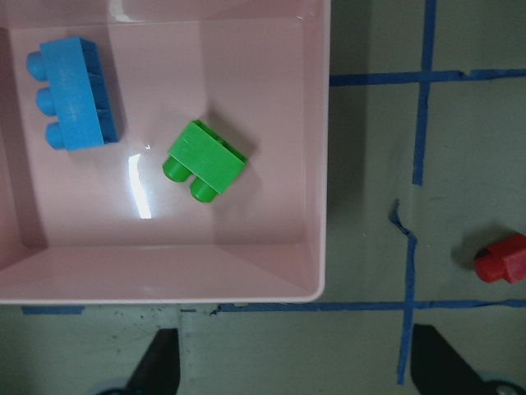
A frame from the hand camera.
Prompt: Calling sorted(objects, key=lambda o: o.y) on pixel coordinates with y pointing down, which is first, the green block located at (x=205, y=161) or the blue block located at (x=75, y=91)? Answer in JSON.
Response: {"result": "the blue block"}

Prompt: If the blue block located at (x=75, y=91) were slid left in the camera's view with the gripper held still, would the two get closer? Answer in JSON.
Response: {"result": "no"}

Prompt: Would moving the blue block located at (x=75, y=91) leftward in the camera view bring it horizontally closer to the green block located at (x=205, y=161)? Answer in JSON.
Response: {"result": "no"}

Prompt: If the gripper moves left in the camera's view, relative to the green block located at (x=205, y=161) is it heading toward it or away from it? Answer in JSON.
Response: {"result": "toward it"}

